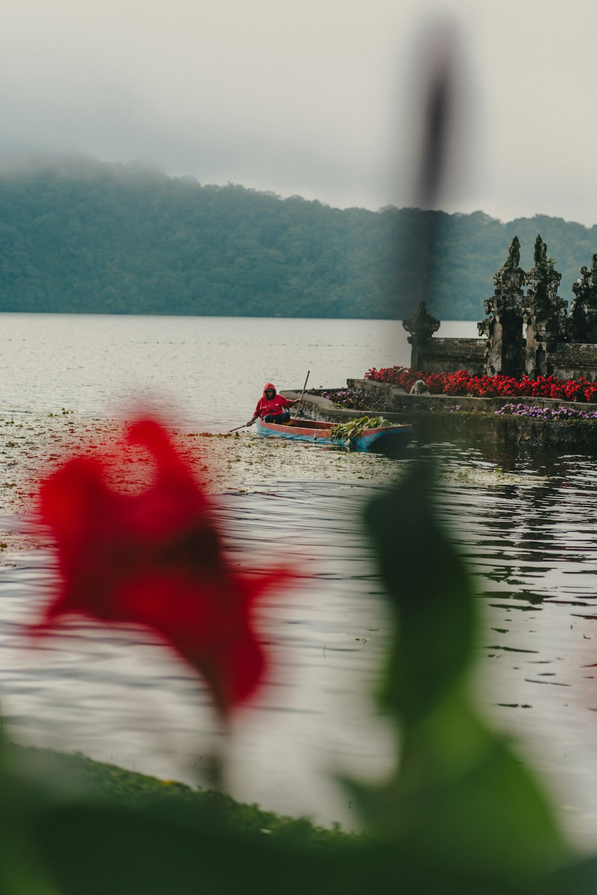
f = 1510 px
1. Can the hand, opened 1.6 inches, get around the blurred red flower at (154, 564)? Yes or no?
no
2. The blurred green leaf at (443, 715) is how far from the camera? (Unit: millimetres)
458 millimetres
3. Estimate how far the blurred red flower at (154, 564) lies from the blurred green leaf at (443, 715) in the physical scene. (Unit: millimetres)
99 millimetres
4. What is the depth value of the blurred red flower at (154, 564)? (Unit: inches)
18.3 inches
